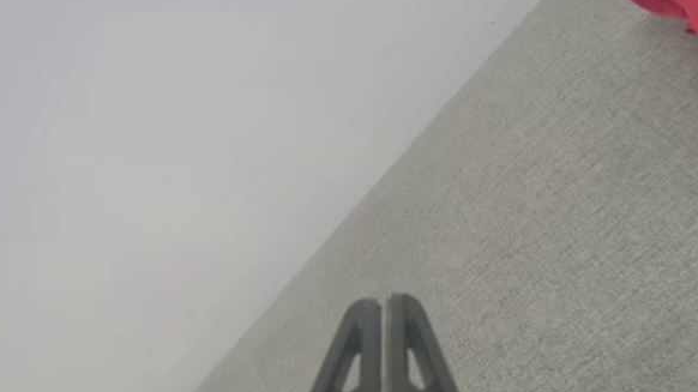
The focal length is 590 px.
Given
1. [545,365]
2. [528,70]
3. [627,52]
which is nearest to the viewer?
[545,365]

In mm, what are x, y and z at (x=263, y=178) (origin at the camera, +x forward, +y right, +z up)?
(650, -93, 18)

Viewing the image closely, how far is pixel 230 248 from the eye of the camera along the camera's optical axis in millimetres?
685

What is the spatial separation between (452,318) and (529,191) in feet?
0.226

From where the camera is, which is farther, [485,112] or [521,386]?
[485,112]

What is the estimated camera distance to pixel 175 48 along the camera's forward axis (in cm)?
58.2

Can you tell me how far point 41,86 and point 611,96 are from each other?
516 mm

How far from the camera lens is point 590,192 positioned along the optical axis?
238 millimetres

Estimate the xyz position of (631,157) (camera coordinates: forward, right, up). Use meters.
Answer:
(0.230, 0.112, 0.015)

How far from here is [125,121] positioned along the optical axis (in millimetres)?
608

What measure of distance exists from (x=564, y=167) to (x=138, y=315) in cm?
58.2

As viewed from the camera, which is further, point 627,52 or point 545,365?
point 627,52

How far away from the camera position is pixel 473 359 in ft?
0.788

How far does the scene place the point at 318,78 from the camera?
608mm

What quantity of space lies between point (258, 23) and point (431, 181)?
0.974 feet

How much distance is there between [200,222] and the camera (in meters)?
0.667

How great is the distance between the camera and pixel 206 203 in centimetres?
65.7

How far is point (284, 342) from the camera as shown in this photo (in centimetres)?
41.5

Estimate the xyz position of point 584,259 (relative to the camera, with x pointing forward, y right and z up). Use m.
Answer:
(0.221, 0.090, -0.025)

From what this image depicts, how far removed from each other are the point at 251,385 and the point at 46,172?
33.2cm

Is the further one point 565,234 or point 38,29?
point 38,29

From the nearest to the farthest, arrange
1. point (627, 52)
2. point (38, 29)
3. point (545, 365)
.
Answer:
point (545, 365) → point (627, 52) → point (38, 29)

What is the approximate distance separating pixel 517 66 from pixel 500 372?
20.8 cm
